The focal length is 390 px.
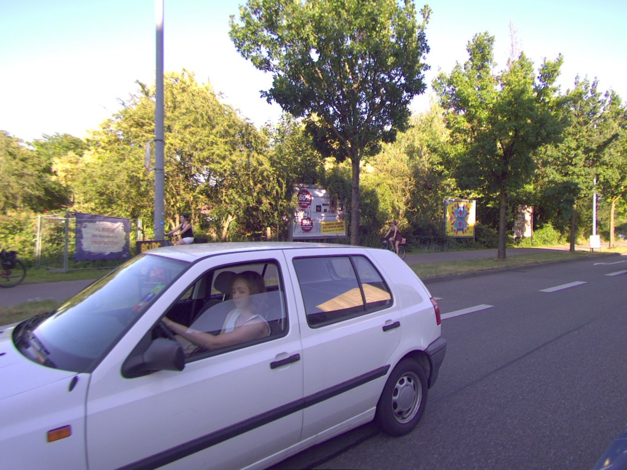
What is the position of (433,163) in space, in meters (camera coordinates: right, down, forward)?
(5.95, -3.41, 18.98)

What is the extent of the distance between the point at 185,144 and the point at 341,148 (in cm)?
561

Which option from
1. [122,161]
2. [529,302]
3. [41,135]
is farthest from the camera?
[41,135]

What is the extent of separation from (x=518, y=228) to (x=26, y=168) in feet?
120

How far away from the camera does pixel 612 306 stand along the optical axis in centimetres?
749

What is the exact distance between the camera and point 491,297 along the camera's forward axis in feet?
28.3

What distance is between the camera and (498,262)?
16.1 metres

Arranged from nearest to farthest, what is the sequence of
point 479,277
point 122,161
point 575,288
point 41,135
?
1. point 575,288
2. point 479,277
3. point 122,161
4. point 41,135

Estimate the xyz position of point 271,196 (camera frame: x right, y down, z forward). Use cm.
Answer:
(-203, -179, 1906)

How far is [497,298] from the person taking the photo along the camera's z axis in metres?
8.40

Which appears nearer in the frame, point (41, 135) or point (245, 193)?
point (245, 193)

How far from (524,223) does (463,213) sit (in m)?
9.80

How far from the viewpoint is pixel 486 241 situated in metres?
29.3

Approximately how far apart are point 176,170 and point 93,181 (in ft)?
10.1

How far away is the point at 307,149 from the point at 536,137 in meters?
9.75

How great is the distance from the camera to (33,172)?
21.5 m

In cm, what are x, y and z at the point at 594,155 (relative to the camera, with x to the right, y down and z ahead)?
(1679, -458, 2260)

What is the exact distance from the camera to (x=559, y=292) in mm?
9138

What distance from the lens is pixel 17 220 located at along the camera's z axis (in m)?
16.3

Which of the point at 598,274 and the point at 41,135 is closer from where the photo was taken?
the point at 598,274

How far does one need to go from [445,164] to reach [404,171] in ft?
15.1

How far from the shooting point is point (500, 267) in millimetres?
14226

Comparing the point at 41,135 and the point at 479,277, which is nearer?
the point at 479,277
